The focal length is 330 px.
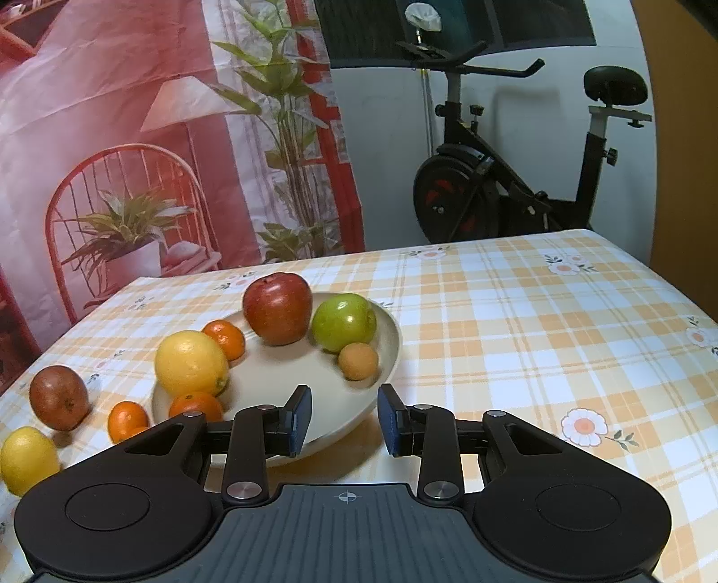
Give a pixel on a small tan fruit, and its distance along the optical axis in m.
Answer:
(358, 361), 0.218 m

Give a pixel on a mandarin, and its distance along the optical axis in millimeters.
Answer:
(128, 420), 194 millimeters

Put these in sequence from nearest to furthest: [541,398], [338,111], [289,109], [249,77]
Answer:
1. [541,398]
2. [249,77]
3. [289,109]
4. [338,111]

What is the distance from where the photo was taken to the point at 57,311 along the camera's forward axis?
549 millimetres

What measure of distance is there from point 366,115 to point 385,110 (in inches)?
3.85

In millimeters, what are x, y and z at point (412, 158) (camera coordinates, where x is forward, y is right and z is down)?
(1477, 331, -750)

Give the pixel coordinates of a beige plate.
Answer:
(391, 345)

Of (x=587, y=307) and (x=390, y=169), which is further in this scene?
(x=390, y=169)

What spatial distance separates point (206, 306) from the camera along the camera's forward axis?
416mm

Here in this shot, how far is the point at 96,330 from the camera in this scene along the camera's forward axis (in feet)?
1.421

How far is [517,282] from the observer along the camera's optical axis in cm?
30.9

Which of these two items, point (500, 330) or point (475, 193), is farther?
point (475, 193)

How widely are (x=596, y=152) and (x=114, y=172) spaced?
1.243 m

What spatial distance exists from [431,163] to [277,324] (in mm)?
1248

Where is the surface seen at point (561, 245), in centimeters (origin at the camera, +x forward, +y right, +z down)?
(36.9, 28.7, -9.0)

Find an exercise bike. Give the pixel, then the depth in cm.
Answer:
(494, 197), 108.8 cm

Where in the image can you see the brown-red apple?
[59, 397]

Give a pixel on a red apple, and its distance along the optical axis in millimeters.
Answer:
(277, 308), 253 millimeters

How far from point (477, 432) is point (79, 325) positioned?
2.129ft

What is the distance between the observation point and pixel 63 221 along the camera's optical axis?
51.3 centimetres

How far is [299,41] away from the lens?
74.6 centimetres

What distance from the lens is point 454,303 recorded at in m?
0.299

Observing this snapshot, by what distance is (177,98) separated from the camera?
60.3cm
